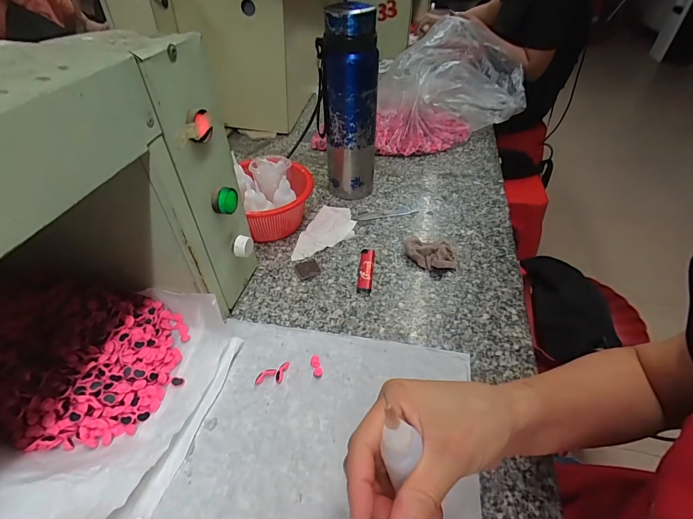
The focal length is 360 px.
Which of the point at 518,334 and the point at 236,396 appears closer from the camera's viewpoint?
the point at 236,396

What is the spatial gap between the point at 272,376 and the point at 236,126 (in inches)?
26.27

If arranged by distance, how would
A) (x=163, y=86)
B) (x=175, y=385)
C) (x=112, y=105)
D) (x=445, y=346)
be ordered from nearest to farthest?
(x=112, y=105) < (x=163, y=86) < (x=175, y=385) < (x=445, y=346)

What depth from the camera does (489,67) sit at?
84.2cm

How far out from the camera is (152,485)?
31.0 cm

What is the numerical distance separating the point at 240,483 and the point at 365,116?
48.1 cm

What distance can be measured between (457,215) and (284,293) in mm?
316

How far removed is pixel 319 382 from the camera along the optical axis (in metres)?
0.380

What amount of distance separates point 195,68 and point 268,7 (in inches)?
8.22

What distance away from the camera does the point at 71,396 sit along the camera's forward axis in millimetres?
323

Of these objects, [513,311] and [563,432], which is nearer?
[563,432]

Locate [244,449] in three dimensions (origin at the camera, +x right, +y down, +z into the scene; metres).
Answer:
(-0.095, 0.177, 0.334)

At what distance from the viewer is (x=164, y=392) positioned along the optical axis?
346mm

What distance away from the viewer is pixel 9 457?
29.1cm

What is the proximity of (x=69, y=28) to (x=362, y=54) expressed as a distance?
48.98 inches

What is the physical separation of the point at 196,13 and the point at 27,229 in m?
0.666

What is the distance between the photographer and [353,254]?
52.6cm

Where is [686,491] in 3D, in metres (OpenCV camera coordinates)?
(0.187, 0.128, 0.197)

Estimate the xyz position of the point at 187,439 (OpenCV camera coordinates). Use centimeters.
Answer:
(-15.0, 16.9, 33.7)

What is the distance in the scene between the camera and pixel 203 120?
0.317m

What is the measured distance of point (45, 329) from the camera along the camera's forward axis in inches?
14.16

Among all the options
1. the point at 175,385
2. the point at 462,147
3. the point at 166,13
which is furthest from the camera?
the point at 462,147

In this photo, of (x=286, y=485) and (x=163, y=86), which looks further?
(x=286, y=485)
